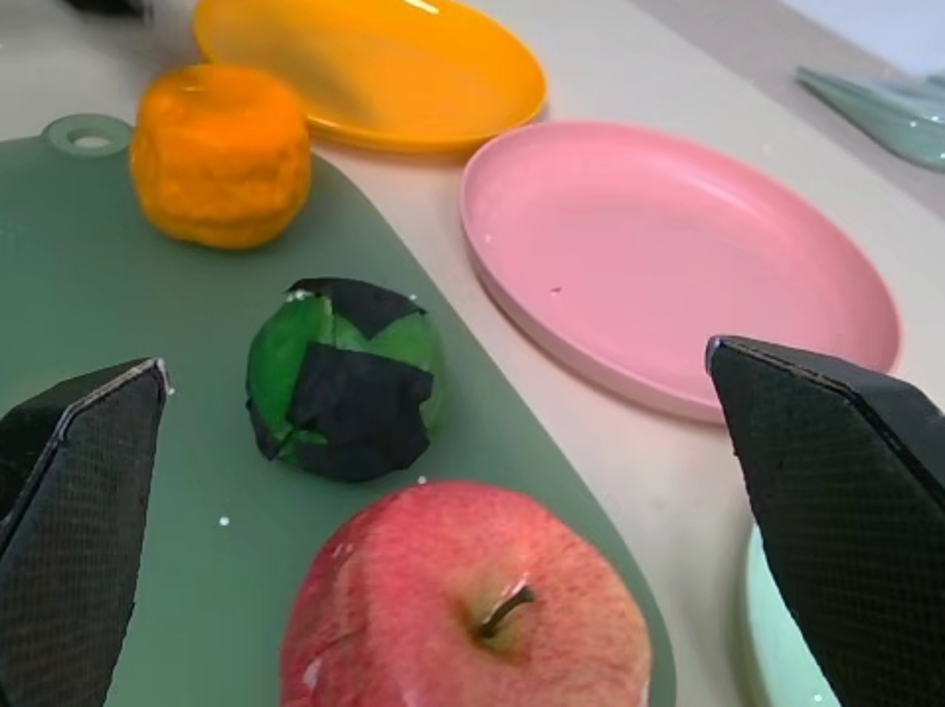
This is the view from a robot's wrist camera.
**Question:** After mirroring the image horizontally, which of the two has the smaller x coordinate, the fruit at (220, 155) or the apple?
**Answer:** the apple

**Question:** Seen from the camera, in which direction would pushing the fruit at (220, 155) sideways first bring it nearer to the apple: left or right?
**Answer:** right

